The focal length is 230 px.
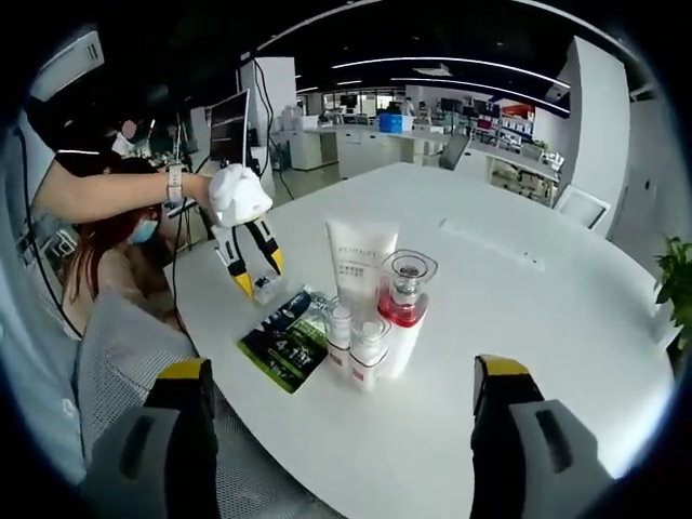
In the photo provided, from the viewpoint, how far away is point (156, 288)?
619 millimetres

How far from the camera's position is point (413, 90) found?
443.8cm

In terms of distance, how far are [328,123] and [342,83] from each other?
7.718 feet

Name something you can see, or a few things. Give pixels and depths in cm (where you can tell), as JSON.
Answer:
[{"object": "upright white tube", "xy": [361, 256], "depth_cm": 18.7}, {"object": "clear packet", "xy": [265, 291]}, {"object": "clear red-filled bottle", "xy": [406, 290]}]

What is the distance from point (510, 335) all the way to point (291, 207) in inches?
25.13

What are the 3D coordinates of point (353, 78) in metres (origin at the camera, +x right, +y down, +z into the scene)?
(0.239, -4.636, 4.500)

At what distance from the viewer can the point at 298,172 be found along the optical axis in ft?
11.613

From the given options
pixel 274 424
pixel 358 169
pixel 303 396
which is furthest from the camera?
pixel 358 169

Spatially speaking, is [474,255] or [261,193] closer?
[261,193]

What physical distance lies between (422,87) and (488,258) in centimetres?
602.6

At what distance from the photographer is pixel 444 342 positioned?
0.279 meters

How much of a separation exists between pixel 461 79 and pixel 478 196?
5.550m

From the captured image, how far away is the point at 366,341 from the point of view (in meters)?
0.172

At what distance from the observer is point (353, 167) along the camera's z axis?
298.2 centimetres

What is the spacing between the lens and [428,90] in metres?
4.230

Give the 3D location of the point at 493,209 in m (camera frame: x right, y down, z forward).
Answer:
(0.499, -0.165, 0.628)

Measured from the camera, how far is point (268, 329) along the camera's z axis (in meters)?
0.308
